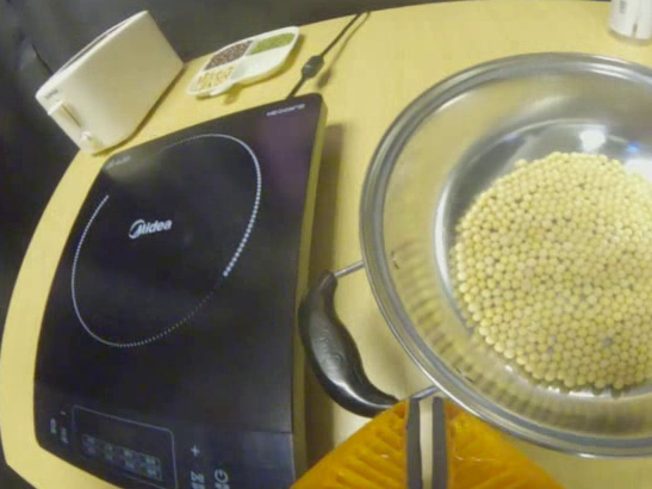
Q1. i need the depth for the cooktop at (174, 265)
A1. 9.7 inches

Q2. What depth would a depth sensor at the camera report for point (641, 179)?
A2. 7.9 inches

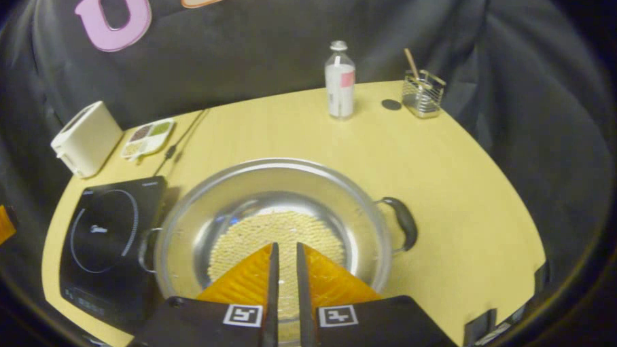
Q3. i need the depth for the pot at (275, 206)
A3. 12.8 inches

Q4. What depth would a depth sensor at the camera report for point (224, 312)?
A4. 2.5 inches

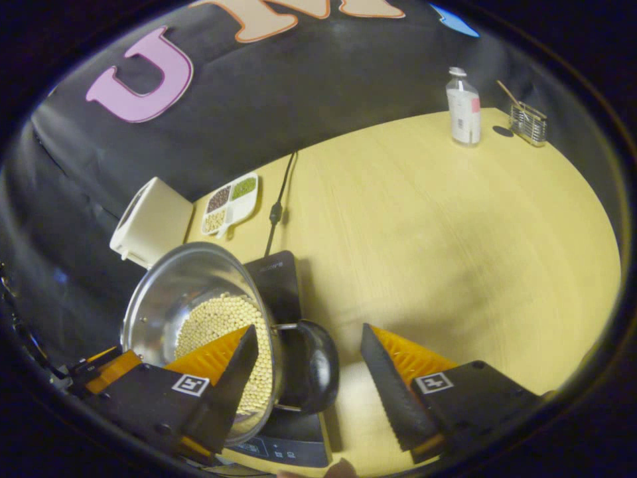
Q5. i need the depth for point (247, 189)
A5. 17.1 inches

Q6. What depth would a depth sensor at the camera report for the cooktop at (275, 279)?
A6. 9.5 inches

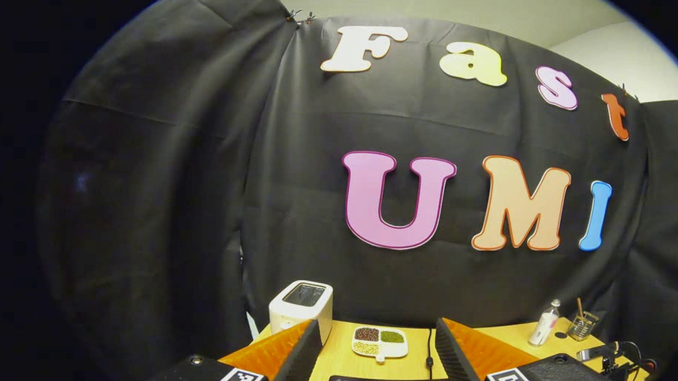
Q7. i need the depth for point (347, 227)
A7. 26.6 inches

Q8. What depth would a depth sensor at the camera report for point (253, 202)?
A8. 28.3 inches

